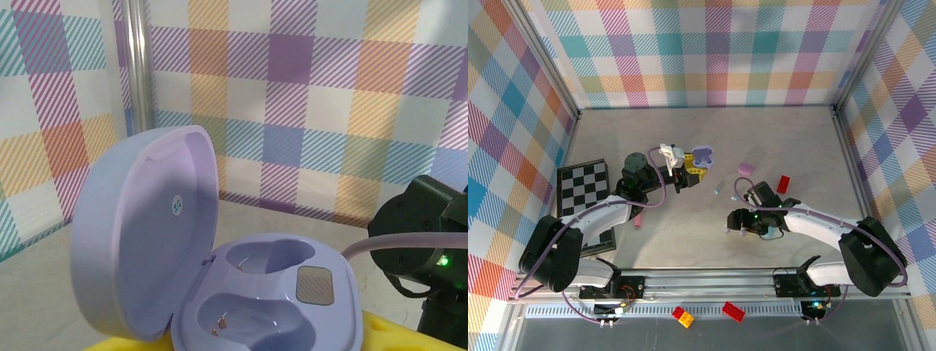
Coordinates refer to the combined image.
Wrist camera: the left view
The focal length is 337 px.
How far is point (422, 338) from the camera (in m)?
0.070
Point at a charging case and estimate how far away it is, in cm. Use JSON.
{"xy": [262, 340], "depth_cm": 6.9}
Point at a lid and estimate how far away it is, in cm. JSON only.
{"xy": [143, 230], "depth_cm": 7.3}
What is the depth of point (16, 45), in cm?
50.1
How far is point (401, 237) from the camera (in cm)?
20.9
